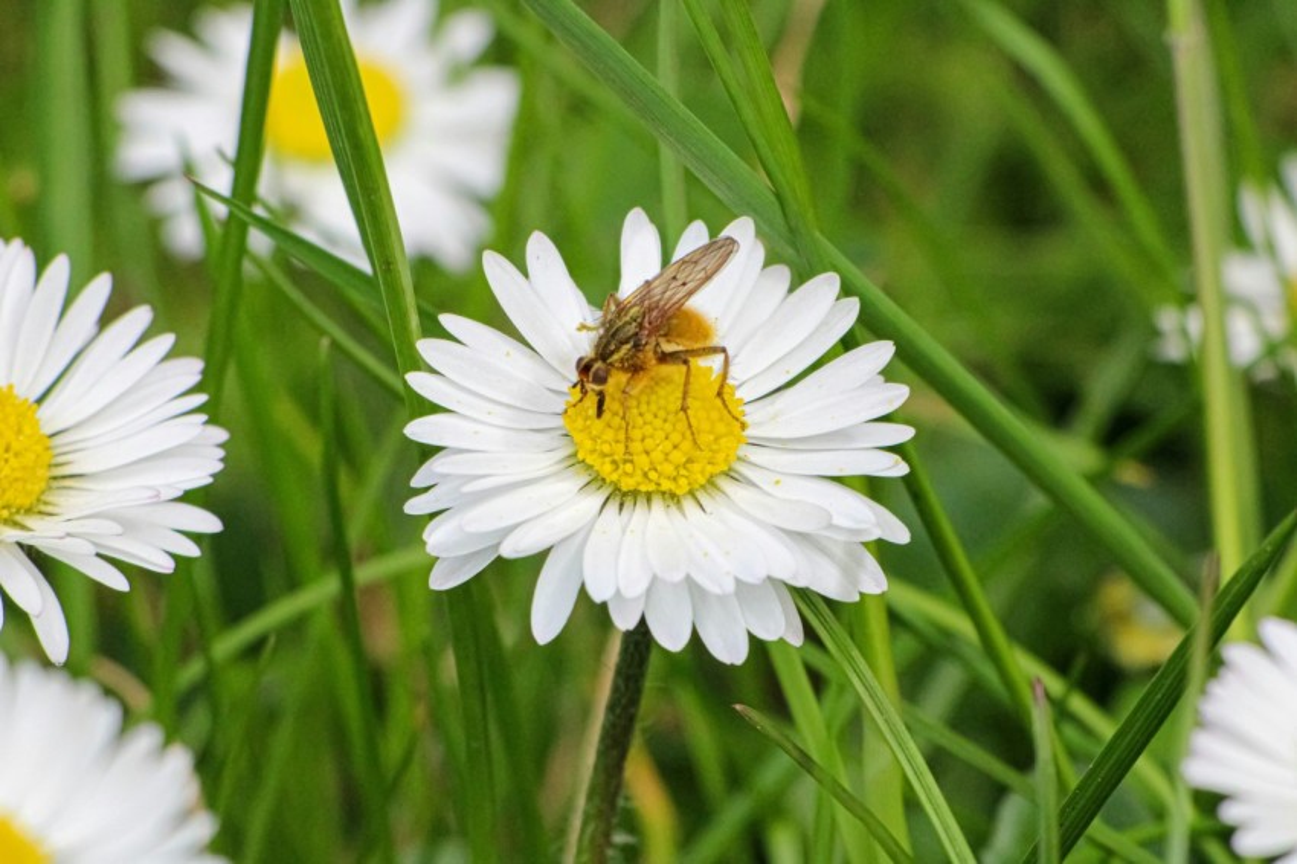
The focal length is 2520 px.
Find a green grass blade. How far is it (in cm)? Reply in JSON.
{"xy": [966, 583], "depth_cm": 11.0}
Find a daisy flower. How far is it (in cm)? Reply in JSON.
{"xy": [653, 452], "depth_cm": 10.3}
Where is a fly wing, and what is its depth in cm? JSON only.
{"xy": [676, 286], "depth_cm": 10.6}
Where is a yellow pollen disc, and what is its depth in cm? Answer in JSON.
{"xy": [656, 429], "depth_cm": 10.4}
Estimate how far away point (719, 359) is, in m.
0.110
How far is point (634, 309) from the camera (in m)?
0.107
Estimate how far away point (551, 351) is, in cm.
10.8
